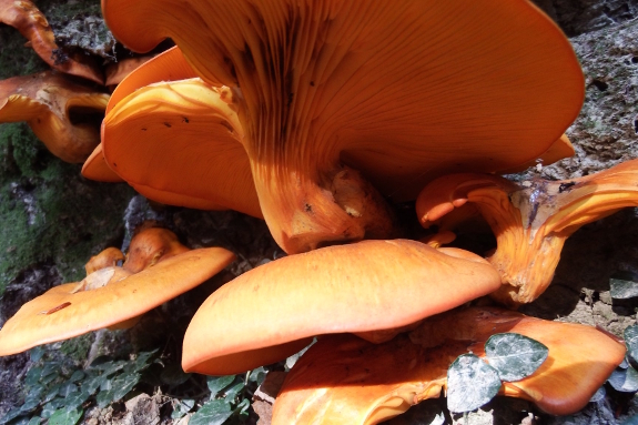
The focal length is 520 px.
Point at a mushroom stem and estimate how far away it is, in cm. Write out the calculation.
Location: (321, 208)
Opposite edges: (259, 196), (393, 219)
Size in pixels = √((393 − 259)² + (219 − 196)²) = 136 px
Actual size ≈ 5.2 cm
Depth = focal length × actual size / size in pixels = 520 × 5.2 / 136 = 19.9 cm
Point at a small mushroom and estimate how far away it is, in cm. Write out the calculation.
Location: (328, 300)
Opposite edges: (184, 337), (486, 262)
Size in pixels = √((486 − 184)² + (337 − 262)²) = 311 px
Actual size ≈ 9.1 cm
Depth = focal length × actual size / size in pixels = 520 × 9.1 / 311 = 15.2 cm
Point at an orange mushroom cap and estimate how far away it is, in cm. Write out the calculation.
Location: (428, 361)
Opposite edges: (282, 387), (621, 347)
Size in pixels = √((621 − 282)² + (387 − 347)²) = 341 px
Actual size ≈ 11.6 cm
Depth = focal length × actual size / size in pixels = 520 × 11.6 / 341 = 17.7 cm
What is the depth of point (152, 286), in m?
0.216
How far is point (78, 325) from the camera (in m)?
0.202
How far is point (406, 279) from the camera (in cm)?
15.0
